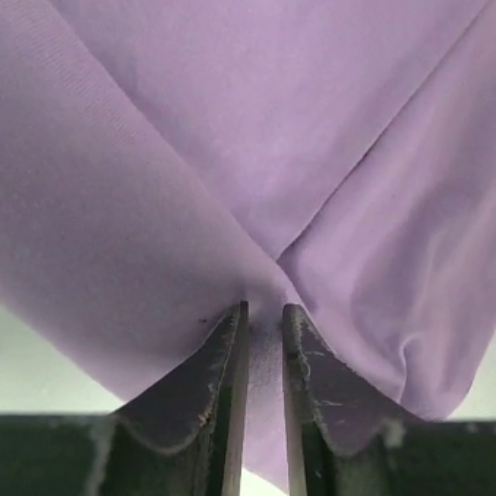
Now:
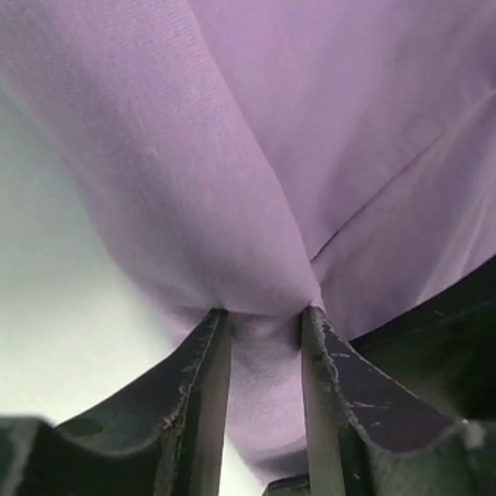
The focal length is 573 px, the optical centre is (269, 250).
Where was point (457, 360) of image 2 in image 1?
moved
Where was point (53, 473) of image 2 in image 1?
on the gripper
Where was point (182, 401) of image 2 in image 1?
on the gripper
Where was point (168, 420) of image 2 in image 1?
on the gripper
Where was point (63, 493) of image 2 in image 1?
on the gripper
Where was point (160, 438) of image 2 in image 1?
on the gripper
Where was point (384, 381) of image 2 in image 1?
on the gripper
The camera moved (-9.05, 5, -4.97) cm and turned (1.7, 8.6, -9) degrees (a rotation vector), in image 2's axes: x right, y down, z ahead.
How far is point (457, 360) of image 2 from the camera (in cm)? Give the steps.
Same point in image 1: it moved, so can't triangulate
Depth by eye ≈ 19.7 cm
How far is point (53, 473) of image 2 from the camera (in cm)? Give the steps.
Same point in image 1: it moves with the camera, so can't triangulate
Depth by eye ≈ 4.1 cm
